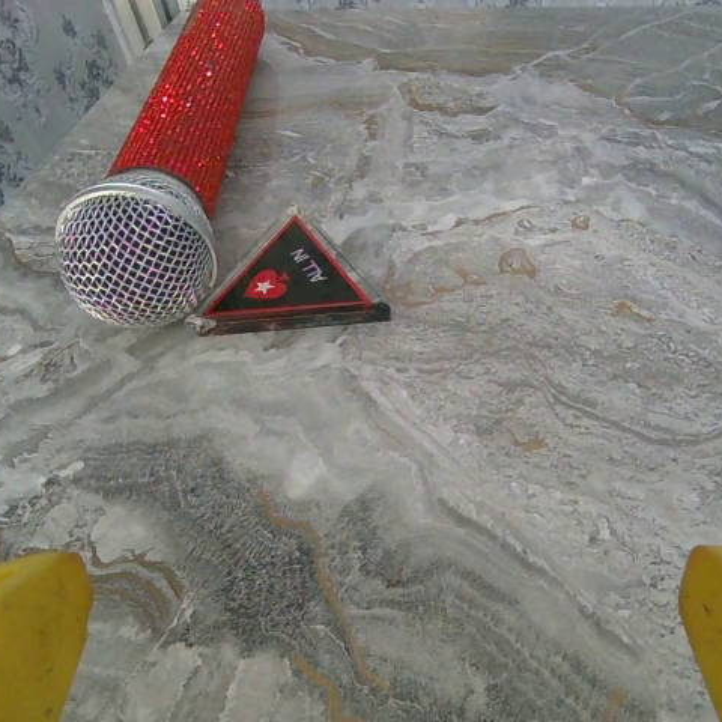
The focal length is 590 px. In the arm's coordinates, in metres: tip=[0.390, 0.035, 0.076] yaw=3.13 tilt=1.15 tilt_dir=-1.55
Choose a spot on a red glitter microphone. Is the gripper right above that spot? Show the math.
Red glitter microphone: pixel (136, 254)
Spot straight below the gripper: (399, 674)
Gap right in the image ≈ -0.077 m
Gap up in the image ≈ 0.110 m
Image right, in the arm's axes = (cos(yaw), sin(yaw)) = (cos(3.13), sin(3.13)) = (-1.000, 0.012)
Image up, in the arm's axes = (-sin(yaw), cos(yaw)) = (-0.012, -1.000)
Move = gap right · image right + gap up · image up = -0.077 · (-1.000, 0.012) + 0.110 · (-0.012, -1.000) = (0.076, -0.111) m
New position = tip + move = (0.390, 0.035) + (0.076, -0.111) = (0.466, -0.076) m
Distance to move = √(0.076² + (-0.111)²) = 0.135 m
Lined up (within 0.02 m)? 0.135 ≥ 0.02, so no
